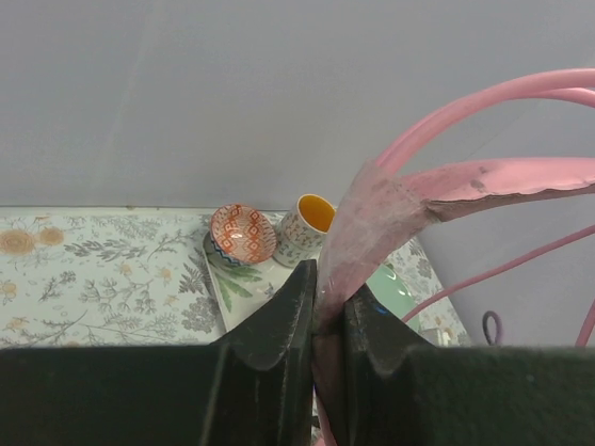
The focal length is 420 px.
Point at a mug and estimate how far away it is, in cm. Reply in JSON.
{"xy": [302, 228], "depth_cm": 71.6}
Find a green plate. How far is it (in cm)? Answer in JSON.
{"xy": [385, 284], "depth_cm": 91.4}
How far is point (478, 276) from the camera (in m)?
1.024
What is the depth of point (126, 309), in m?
0.580
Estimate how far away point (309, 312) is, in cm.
10.1
